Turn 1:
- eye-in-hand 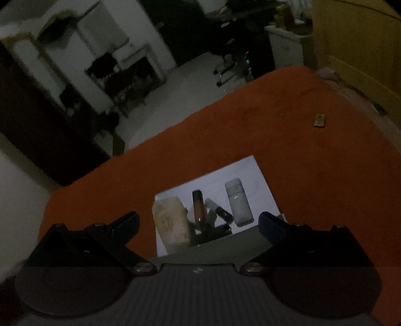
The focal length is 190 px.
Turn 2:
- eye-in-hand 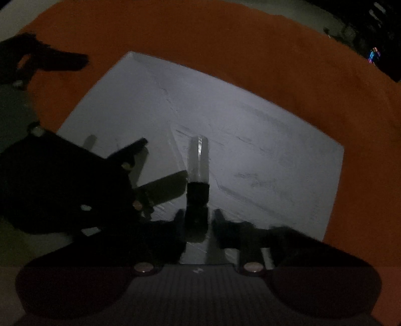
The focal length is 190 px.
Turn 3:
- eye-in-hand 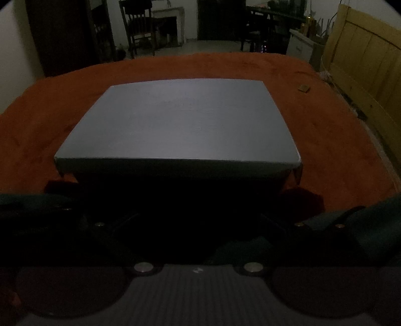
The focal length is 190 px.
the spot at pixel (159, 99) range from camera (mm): 349
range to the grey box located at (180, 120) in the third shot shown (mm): 305
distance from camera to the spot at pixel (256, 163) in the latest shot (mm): 252
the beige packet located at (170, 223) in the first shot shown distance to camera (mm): 519
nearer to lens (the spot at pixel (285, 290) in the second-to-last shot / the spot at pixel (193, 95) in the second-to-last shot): spot at pixel (285, 290) in the second-to-last shot
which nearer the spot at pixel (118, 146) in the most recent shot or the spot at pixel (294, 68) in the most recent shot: spot at pixel (118, 146) in the most recent shot
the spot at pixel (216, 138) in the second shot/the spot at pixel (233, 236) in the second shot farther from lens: spot at pixel (216, 138) in the second shot
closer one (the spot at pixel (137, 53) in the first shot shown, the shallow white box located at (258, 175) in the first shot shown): shallow white box located at (258, 175) in the first shot shown
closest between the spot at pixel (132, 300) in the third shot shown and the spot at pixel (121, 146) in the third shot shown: spot at pixel (132, 300) in the third shot shown
